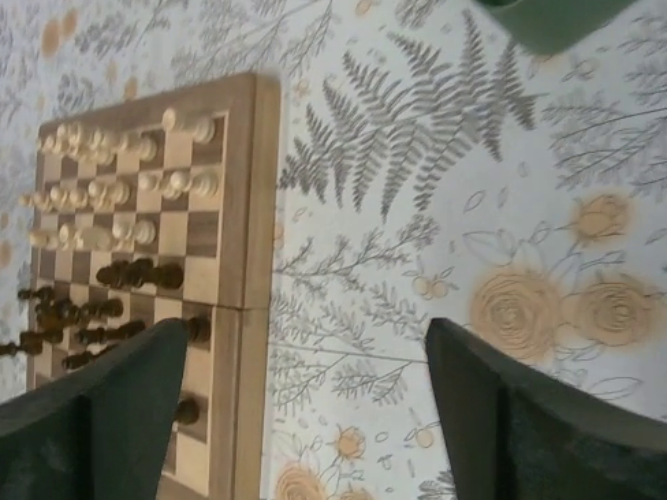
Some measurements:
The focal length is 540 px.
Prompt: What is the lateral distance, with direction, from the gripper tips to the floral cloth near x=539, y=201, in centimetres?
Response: 10.4 centimeters to the right

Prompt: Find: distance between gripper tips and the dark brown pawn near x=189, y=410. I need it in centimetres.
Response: 22.1 centimeters

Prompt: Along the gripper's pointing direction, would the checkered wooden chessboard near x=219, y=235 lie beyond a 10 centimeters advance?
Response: yep

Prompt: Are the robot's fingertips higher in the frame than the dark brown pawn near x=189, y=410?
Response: yep

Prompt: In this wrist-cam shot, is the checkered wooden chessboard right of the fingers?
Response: nope

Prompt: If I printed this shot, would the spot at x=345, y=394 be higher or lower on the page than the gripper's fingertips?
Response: lower

